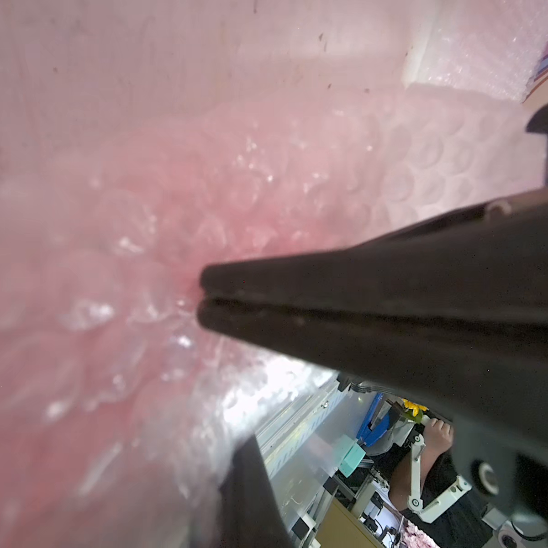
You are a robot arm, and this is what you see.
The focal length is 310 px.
**Question:** What's the distance between the gripper's fingertips and the bubble wrap at (472,58)?
**Answer:** ~0.314 m

